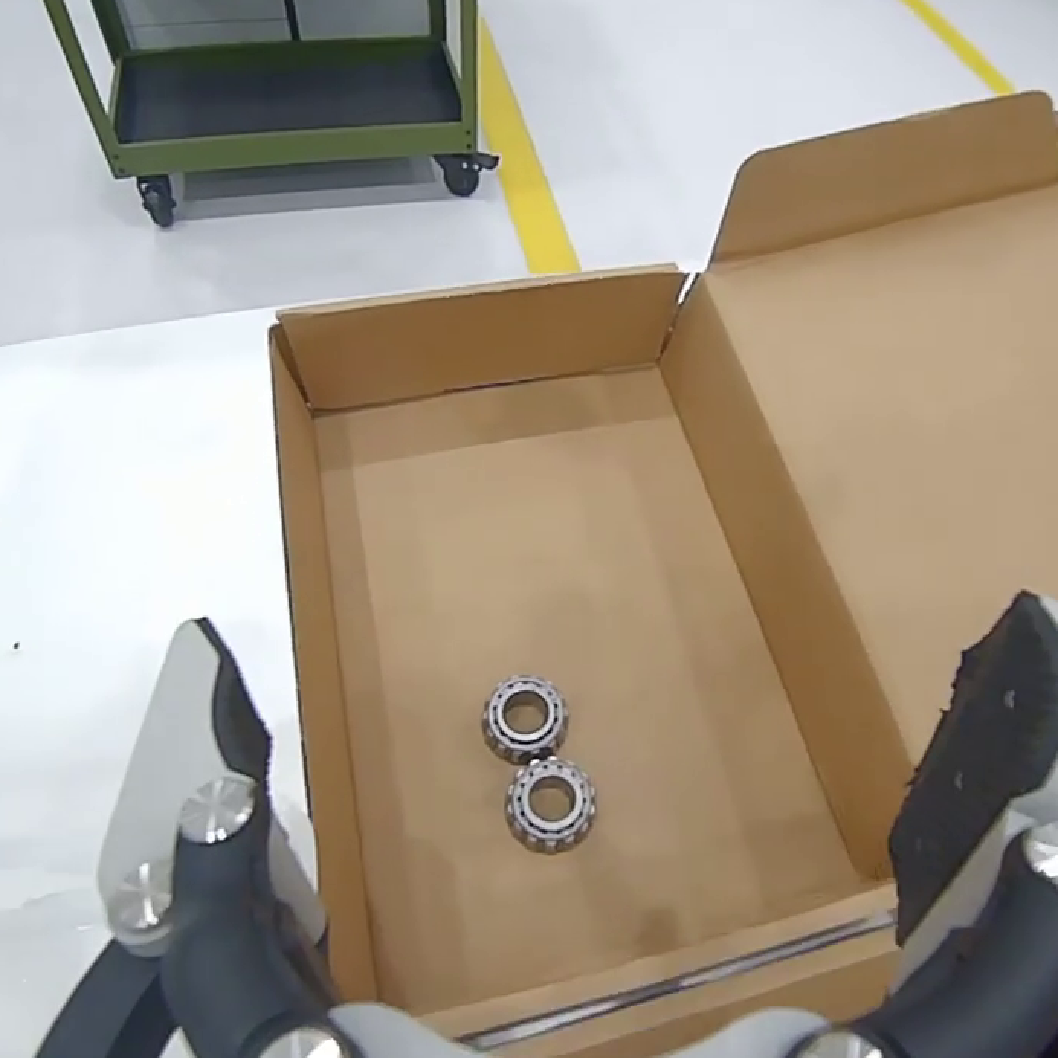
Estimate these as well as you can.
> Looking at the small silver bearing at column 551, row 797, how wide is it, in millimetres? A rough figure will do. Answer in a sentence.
To fit around the small silver bearing at column 551, row 797, the fingers should spread 36 mm.
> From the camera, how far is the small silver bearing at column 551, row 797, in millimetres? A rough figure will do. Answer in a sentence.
Measured from the camera, the small silver bearing at column 551, row 797 is 308 mm away.
